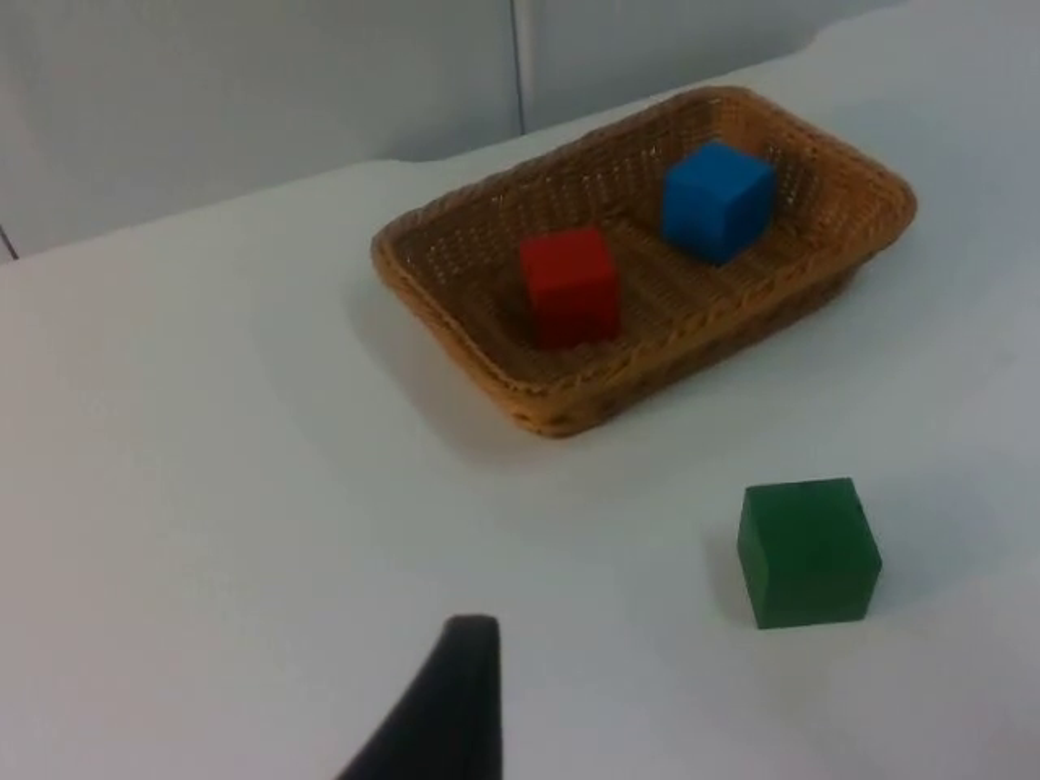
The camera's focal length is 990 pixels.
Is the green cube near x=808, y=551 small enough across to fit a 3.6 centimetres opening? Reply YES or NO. NO
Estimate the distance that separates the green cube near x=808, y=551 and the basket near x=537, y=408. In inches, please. That's roughly 6 inches.
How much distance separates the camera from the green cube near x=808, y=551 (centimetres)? Roughly 44 centimetres from the viewpoint.
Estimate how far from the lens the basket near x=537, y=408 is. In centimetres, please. 50 centimetres or so.
